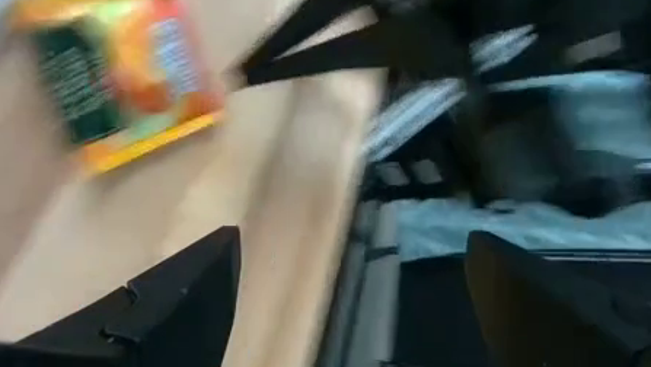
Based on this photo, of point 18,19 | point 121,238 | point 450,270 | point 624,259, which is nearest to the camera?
point 18,19

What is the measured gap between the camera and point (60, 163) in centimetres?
16.6

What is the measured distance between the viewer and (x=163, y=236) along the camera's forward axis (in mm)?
202

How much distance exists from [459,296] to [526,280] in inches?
83.11

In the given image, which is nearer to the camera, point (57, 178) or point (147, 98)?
point (57, 178)

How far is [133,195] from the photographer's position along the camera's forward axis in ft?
0.624

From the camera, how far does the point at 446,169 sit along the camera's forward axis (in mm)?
533

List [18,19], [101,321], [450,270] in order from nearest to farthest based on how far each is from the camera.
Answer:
[101,321]
[18,19]
[450,270]

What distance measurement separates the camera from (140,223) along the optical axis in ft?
0.632

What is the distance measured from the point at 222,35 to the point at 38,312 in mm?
151

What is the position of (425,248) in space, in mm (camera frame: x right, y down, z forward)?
(478, 308, 2262)

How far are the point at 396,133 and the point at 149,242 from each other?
0.229 metres

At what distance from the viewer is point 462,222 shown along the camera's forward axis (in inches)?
88.34

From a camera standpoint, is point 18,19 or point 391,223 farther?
point 391,223

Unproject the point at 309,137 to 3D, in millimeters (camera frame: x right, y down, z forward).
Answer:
(-10, -30, 303)

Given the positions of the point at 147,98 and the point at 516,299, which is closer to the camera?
the point at 516,299

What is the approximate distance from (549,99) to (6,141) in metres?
0.184

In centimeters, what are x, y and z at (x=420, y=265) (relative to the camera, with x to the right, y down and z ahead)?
(44.4, 38.6, 223.4)

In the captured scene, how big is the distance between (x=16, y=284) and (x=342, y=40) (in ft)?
0.459

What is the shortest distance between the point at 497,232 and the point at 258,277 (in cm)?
204.3

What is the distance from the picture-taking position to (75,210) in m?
0.169

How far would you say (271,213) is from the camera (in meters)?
0.265

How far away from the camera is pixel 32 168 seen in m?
0.158
